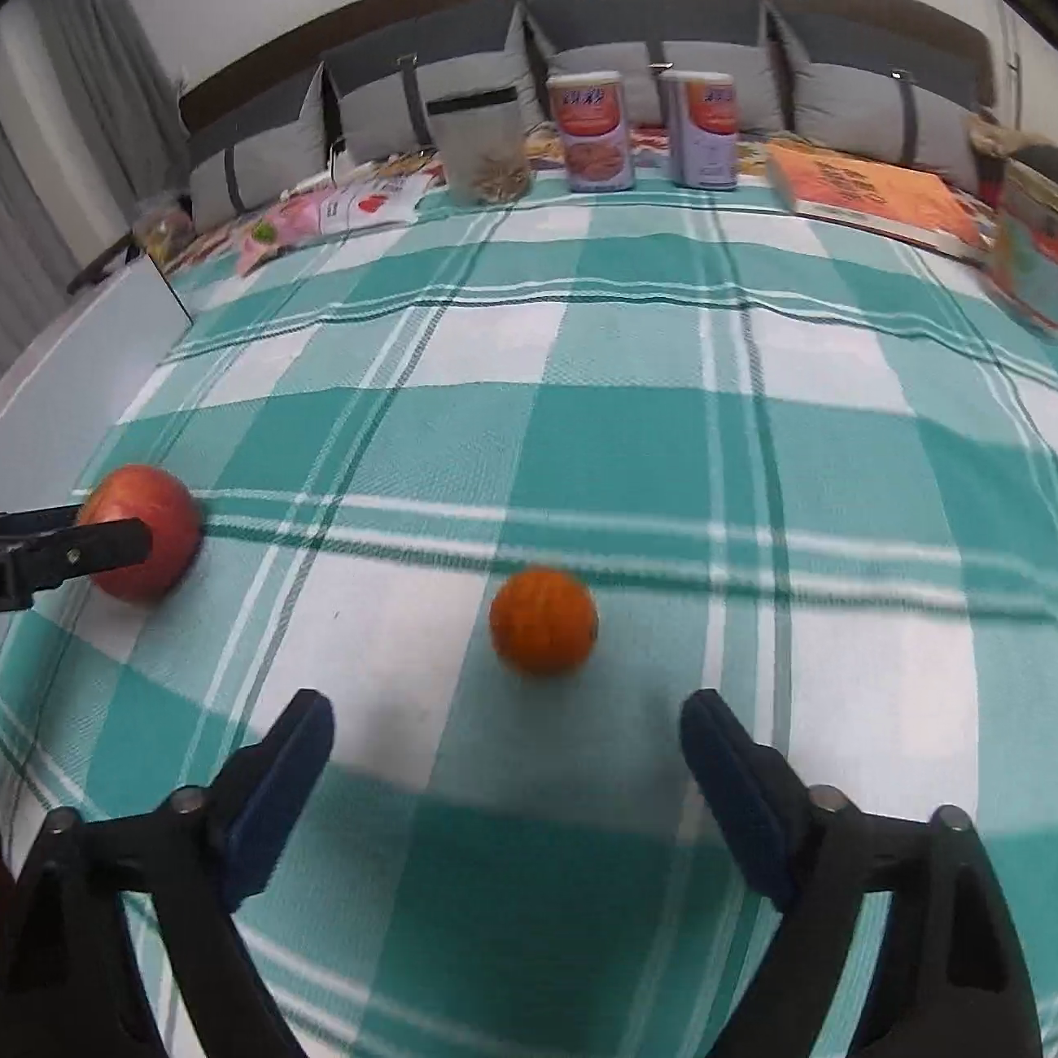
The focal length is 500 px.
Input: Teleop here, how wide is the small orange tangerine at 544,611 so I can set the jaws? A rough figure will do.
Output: Around 3 centimetres across.
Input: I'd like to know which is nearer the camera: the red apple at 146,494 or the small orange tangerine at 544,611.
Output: That would be the small orange tangerine.
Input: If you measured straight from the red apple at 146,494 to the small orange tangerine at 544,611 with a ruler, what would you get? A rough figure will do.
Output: 18 centimetres
